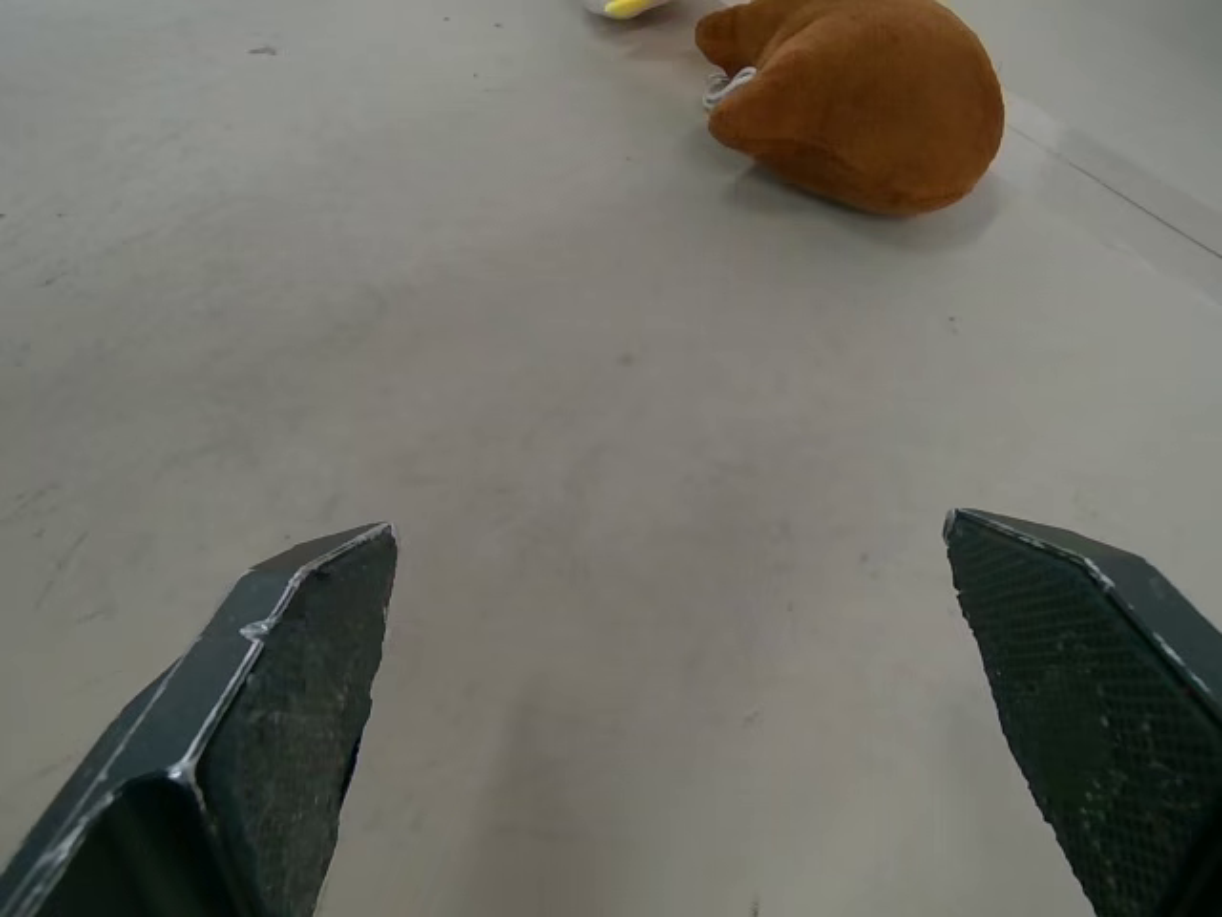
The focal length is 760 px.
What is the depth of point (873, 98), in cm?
21.5
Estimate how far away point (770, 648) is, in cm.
15.0
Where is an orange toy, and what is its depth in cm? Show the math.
Pixel: (871, 106)
Edges: (711, 107), (1003, 107)
Apparent size = 1003 - 711 = 292 px
Actual size: about 8.7 cm
Distance from the camera = focal length * actual size / apparent size = 760 * 8.7 / 292 = 22.6 cm
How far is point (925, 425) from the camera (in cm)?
19.1
